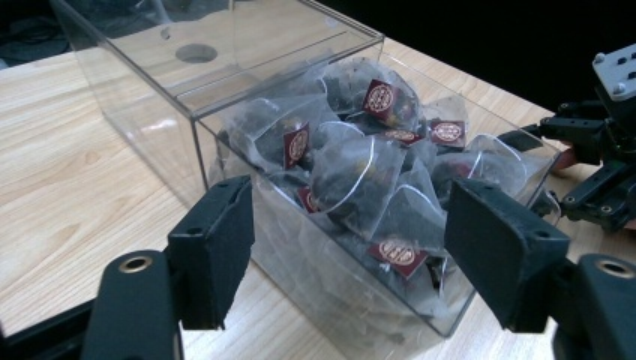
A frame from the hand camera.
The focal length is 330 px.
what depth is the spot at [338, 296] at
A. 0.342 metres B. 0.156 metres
B
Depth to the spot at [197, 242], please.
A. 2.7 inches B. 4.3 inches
A
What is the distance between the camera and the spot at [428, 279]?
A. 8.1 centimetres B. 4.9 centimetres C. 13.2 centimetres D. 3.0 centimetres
C
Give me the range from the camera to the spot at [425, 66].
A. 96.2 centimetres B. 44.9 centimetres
B
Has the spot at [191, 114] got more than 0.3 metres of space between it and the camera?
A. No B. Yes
A
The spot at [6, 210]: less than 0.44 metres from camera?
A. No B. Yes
B
